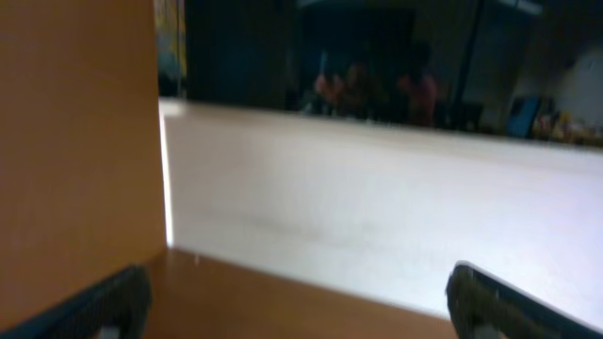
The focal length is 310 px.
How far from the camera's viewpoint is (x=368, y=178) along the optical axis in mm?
646

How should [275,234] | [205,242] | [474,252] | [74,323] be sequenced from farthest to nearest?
[205,242] > [275,234] > [474,252] > [74,323]

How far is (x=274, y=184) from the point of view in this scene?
720 mm

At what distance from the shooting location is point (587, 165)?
0.519 meters

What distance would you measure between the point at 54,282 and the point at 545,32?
1.026m

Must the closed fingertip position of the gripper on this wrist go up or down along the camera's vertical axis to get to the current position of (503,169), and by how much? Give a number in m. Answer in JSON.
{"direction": "up", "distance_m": 0.035}

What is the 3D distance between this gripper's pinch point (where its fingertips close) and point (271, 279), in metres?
0.689

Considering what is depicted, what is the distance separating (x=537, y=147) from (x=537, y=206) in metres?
0.112

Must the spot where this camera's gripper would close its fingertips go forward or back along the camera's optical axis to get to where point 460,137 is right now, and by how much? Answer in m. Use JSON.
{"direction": "forward", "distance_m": 0.478}

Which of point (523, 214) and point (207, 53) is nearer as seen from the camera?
point (523, 214)

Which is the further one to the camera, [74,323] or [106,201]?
[106,201]

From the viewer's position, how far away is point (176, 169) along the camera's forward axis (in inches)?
31.44

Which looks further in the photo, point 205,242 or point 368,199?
point 205,242

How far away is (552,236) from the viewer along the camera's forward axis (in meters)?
0.565

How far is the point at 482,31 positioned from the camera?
597mm

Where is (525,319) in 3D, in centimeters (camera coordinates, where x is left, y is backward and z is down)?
(-4.6, -6.3, 3.1)

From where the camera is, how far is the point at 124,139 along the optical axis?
0.681m

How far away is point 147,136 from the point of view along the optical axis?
29.13 inches

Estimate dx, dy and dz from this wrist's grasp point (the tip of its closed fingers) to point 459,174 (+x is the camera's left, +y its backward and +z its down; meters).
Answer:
(-0.302, -0.493, -0.026)

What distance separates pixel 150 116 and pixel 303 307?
574 mm

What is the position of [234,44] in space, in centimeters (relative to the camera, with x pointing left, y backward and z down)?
(18.7, -82.6, -34.2)

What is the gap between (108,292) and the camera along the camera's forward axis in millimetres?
75

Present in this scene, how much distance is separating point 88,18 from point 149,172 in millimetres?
349

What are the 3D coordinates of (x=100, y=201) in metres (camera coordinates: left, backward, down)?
(0.427, -0.639, 0.064)

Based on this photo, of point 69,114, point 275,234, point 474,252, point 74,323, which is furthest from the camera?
point 275,234

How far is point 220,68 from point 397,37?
478mm

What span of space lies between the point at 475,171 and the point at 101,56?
76.8 centimetres
